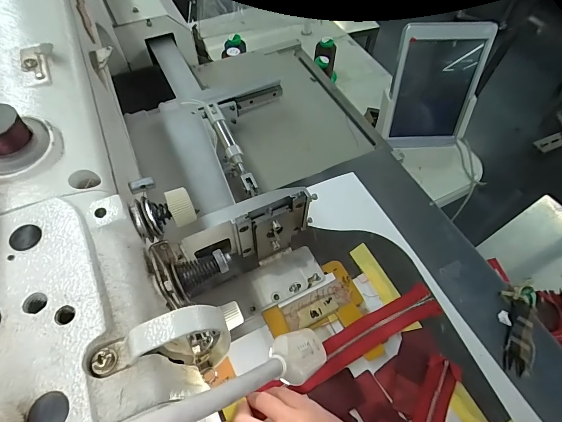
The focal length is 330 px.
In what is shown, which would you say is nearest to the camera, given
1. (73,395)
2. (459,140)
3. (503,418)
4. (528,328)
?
(73,395)

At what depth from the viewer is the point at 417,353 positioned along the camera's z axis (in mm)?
363

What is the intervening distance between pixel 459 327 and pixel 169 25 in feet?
2.069

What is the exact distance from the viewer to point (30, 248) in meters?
0.141

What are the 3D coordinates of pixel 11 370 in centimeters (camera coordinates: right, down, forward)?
(-9.5, 5.6, 11.6)

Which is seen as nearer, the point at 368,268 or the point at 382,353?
the point at 382,353

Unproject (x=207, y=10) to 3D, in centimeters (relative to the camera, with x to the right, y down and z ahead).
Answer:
(-19.9, -54.6, 89.6)

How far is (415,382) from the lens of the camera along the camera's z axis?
0.346 meters

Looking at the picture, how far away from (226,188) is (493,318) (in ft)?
1.161

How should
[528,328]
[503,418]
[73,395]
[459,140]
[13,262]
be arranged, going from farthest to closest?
1. [459,140]
2. [528,328]
3. [503,418]
4. [13,262]
5. [73,395]

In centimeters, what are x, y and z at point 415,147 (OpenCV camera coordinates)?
(27.2, -12.9, 66.6)

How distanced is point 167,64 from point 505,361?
63.2 centimetres

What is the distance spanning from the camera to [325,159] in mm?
518

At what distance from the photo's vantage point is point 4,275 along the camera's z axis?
0.440 ft

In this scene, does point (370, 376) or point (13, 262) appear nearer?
point (13, 262)

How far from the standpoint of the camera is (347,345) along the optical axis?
0.359m

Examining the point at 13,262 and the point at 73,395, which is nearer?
the point at 73,395

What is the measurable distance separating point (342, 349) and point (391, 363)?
0.183ft

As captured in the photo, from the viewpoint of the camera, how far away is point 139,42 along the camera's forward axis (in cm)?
56.4

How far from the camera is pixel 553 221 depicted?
32.53 inches

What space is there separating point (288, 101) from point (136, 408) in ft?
1.805

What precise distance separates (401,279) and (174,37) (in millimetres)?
545

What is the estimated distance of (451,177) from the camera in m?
0.668
